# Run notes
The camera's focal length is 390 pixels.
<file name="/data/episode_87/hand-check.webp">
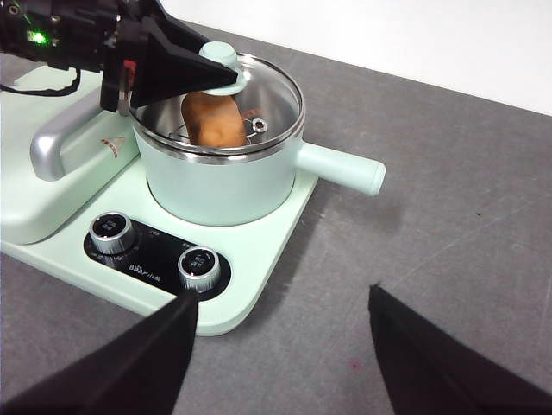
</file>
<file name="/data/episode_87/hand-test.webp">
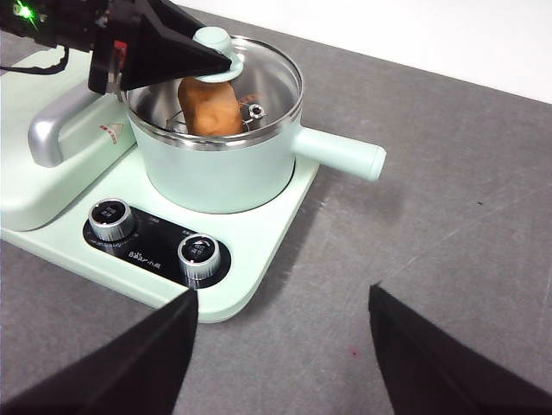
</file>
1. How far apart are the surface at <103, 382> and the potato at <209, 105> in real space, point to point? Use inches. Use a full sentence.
A straight line from the surface at <103, 382> to the potato at <209, 105> would be 11.8 inches long.
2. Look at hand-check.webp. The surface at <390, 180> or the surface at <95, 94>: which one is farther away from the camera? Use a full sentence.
Checking the surface at <390, 180> against the surface at <95, 94>, the farther from the camera turns out to be the surface at <390, 180>.
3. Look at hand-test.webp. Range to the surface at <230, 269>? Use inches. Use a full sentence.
The depth of the surface at <230, 269> is 13.1 inches.
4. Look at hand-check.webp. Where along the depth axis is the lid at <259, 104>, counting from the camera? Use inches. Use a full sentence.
Looking through the camera, the lid at <259, 104> is about 15.5 inches away.
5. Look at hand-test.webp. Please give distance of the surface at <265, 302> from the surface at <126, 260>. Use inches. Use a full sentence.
The surface at <265, 302> and the surface at <126, 260> are 5.2 inches apart.
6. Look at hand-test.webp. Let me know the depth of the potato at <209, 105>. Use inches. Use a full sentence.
From the lens, the potato at <209, 105> is about 13.6 inches away.
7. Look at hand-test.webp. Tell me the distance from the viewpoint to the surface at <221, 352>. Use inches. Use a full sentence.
Along the camera's viewing axis, the surface at <221, 352> is 13.5 inches out.
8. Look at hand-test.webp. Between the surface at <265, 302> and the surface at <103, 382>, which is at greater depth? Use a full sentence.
Looking at the surface at <265, 302> and the surface at <103, 382>, the one further back is the surface at <265, 302>.
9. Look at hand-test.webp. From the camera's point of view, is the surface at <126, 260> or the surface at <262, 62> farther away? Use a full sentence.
Between the surface at <262, 62> and the surface at <126, 260>, the more distant from the lens is the surface at <262, 62>.
